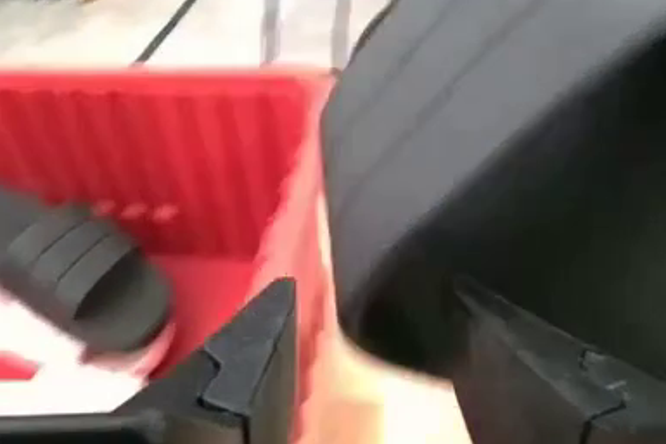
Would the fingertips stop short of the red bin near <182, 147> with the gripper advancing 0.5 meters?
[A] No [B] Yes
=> A
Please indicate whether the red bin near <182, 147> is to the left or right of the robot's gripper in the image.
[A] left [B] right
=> A
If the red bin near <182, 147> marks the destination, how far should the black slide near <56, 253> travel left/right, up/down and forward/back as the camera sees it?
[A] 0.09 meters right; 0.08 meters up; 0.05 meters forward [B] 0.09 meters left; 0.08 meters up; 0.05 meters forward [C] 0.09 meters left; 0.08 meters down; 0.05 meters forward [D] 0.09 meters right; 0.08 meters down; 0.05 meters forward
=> A
